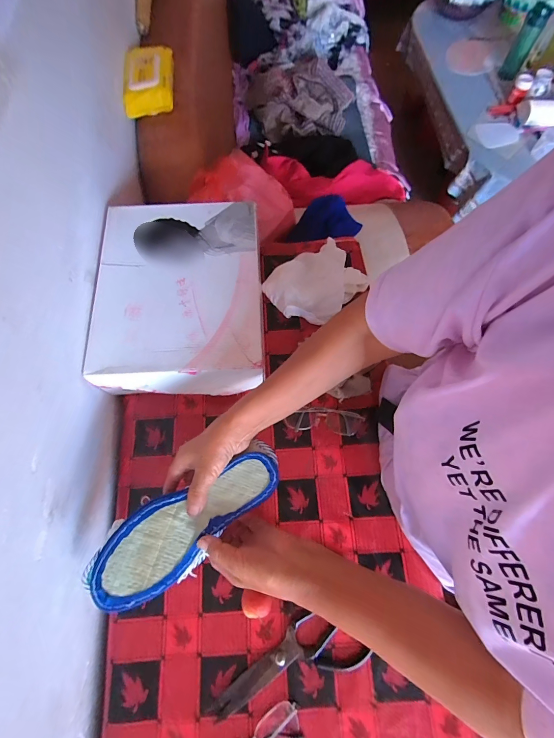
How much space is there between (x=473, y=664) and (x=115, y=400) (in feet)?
1.69

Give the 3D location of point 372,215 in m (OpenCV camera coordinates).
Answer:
(0.256, -0.413, 0.868)

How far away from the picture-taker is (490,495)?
0.695 feet

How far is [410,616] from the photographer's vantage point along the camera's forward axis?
11.44 inches

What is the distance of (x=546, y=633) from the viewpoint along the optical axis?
18.1 centimetres

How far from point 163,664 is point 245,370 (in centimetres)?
38.1

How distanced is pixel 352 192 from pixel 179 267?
758 millimetres

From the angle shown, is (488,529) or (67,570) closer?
(488,529)

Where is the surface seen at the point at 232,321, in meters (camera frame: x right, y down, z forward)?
(-0.065, -0.069, 0.469)

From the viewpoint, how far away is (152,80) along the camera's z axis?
63.5cm

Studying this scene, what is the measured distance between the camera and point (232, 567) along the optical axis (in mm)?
329

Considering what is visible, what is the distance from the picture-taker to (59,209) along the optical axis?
42.3 centimetres

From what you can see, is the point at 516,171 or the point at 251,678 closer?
the point at 251,678

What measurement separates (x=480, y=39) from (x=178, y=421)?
83.42 inches

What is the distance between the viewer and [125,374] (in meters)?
0.43

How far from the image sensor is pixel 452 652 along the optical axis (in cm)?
26.4

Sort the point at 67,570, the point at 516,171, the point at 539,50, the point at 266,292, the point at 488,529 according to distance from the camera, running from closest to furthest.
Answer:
1. the point at 488,529
2. the point at 67,570
3. the point at 266,292
4. the point at 516,171
5. the point at 539,50

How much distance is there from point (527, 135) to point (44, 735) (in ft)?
6.31

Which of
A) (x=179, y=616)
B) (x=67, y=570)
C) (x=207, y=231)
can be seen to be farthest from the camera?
(x=207, y=231)

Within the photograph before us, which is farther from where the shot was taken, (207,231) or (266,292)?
(266,292)

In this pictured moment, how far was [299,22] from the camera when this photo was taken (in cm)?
140.9

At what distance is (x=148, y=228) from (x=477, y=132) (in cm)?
140.4

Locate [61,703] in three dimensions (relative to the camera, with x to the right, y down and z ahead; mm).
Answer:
(-234, 363, 349)
